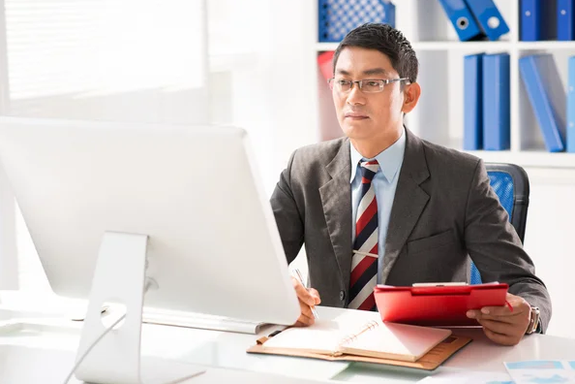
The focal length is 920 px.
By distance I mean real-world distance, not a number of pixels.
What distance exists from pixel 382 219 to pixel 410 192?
94mm

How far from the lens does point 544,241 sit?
11.2 feet

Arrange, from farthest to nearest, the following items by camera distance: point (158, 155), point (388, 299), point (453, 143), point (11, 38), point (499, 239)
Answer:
point (453, 143), point (11, 38), point (499, 239), point (388, 299), point (158, 155)

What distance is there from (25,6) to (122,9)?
0.50 metres

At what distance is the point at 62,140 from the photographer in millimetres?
1506

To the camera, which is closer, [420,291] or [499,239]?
[420,291]

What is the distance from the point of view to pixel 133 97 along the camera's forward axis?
119 inches

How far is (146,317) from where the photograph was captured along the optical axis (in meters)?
1.92

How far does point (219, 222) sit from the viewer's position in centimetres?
147

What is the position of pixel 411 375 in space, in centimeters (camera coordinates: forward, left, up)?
(158, -21, -32)

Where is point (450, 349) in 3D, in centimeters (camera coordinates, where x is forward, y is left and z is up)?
(167, -30, -29)

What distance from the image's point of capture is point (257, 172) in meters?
1.40

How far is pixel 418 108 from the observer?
12.0ft

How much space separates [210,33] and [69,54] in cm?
110

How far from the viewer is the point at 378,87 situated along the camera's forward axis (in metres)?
2.18

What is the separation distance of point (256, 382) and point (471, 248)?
769 mm

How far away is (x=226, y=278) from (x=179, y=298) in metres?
0.12

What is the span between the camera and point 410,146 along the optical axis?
2199 millimetres

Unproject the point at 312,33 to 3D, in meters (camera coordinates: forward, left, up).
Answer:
(3.69, -0.10, 0.64)

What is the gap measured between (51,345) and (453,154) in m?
1.03

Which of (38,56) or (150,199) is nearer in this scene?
(150,199)

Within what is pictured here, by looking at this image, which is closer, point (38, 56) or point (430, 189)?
point (430, 189)

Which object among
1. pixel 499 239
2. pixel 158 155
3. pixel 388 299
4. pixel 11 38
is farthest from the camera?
pixel 11 38
